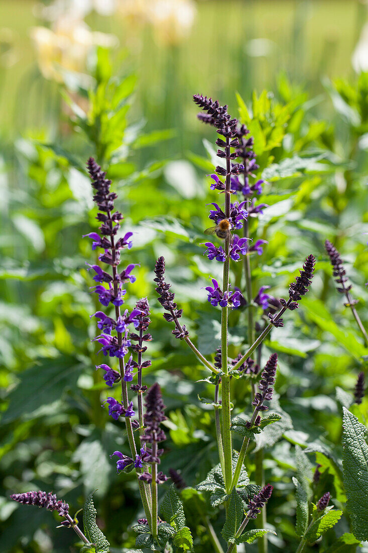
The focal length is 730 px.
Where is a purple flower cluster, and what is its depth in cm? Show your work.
Position in the image: (153, 432)
Edge pixels: (151, 481), (155, 382)
Span in the image = sqrt((155 - 151)**2 + (481 - 382)**2) = 99 px
Real span ~ 5.8 cm
Depth = focal length * real span / span in the image = 730 * 5.8 / 99 = 42.8 cm
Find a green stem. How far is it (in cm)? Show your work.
Position in the image: (224, 334)
Edge pixels: (226, 137), (226, 488)
Span in the image = 488 - 137 = 351 px
Real span ~ 22.6 cm
Depth = focal length * real span / span in the image = 730 * 22.6 / 351 = 47.0 cm
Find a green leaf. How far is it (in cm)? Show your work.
Position in the image: (294, 167)
Edge pixels: (262, 173), (328, 165)
Span in the image = sqrt((328 - 262)**2 + (173 - 165)**2) = 66 px
Real span ~ 5.6 cm
Depth = focal length * real span / span in the image = 730 * 5.6 / 66 = 61.9 cm
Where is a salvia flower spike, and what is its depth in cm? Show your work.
Position in the image: (119, 320)
Edge pixels: (92, 158), (149, 520)
Span in the image = sqrt((149 - 92)**2 + (520 - 158)**2) = 366 px
Real span ~ 22.7 cm
Depth = focal length * real span / span in the image = 730 * 22.7 / 366 = 45.3 cm
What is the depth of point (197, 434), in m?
0.624
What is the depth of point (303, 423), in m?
0.610
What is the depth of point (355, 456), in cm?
48.7
